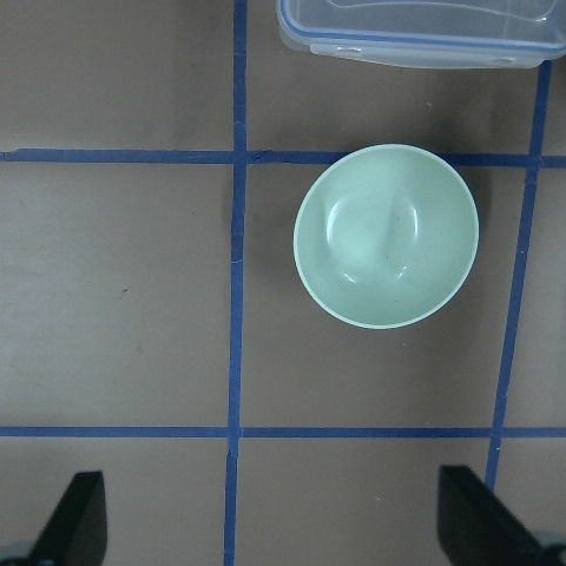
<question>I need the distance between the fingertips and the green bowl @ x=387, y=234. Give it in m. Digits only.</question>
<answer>0.33</answer>
